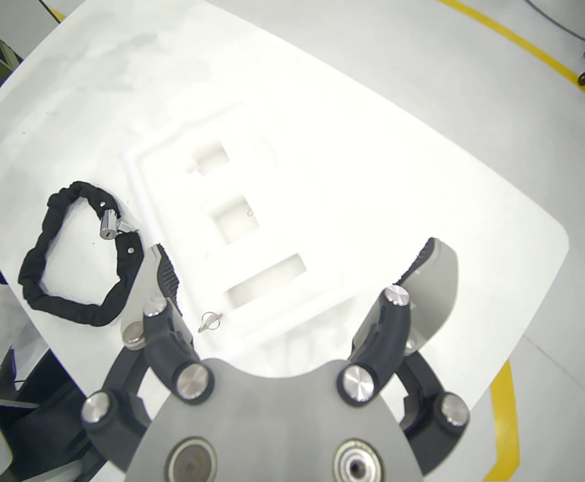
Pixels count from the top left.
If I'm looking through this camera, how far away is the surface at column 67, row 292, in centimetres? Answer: 30.3 centimetres.
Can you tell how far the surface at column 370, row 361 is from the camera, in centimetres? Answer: 6.4 centimetres.
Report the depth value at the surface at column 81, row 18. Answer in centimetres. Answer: 40.2 centimetres.
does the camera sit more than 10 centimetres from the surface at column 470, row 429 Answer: Yes.
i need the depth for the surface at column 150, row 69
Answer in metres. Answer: 0.359 metres.
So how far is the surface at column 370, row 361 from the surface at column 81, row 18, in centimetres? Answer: 75.3 centimetres.
